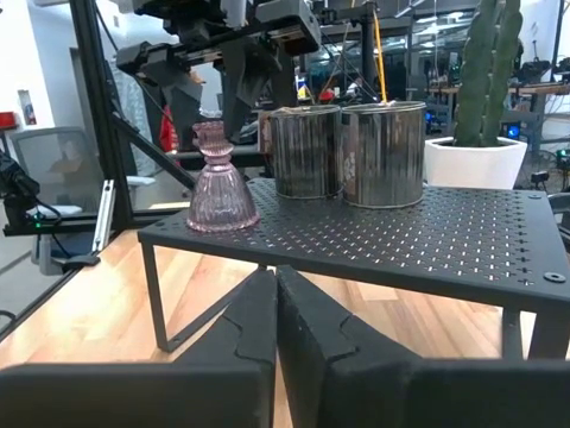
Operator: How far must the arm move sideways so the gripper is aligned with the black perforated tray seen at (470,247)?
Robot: 14.6 cm to the right
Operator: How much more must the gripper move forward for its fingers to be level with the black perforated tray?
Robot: approx. 14.1 cm
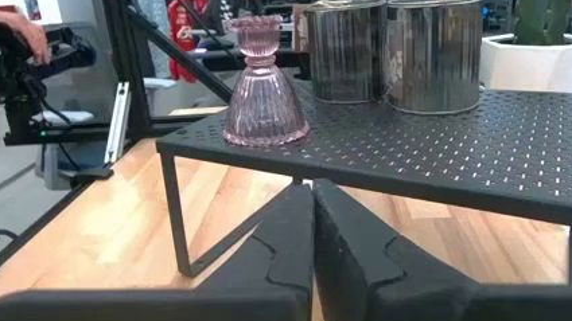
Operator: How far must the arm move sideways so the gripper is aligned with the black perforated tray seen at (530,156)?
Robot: 14.6 cm to the right
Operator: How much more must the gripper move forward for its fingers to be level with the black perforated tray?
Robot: approx. 14.4 cm
